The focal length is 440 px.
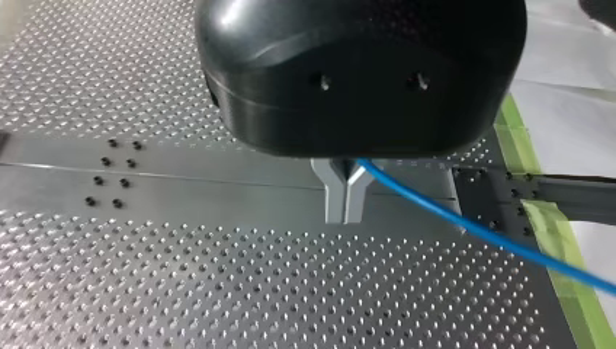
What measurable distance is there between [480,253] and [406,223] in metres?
0.09

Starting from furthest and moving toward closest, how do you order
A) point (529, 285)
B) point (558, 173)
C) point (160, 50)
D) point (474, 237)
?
point (160, 50)
point (558, 173)
point (474, 237)
point (529, 285)

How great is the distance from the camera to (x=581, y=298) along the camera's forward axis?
50.8 cm

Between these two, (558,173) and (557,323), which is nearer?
(557,323)

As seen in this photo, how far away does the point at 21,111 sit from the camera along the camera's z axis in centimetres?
58.0

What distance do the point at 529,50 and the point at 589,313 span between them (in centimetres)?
52.4

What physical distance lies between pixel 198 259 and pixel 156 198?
98 mm

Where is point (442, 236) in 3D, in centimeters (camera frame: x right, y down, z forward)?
(15.8, 5.9, 53.9)

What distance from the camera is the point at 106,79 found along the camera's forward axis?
2.088 ft

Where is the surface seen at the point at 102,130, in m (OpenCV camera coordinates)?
(-0.274, -0.076, 0.577)

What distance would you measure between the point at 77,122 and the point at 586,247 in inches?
26.18

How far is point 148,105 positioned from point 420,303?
1.448 feet

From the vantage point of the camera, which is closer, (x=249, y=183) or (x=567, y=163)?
(x=249, y=183)

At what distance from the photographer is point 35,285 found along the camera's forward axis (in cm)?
44.3

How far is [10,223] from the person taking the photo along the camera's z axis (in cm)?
48.2

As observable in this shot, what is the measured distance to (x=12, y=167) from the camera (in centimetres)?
52.6

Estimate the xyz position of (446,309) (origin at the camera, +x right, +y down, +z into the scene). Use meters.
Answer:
(0.145, 0.131, 0.481)

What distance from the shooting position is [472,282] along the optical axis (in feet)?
1.66

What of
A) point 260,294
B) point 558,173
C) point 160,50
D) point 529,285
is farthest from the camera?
point 160,50

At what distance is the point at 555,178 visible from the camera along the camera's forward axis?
24.66 inches

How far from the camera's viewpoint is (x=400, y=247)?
1.716 feet

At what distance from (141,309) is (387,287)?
0.845ft
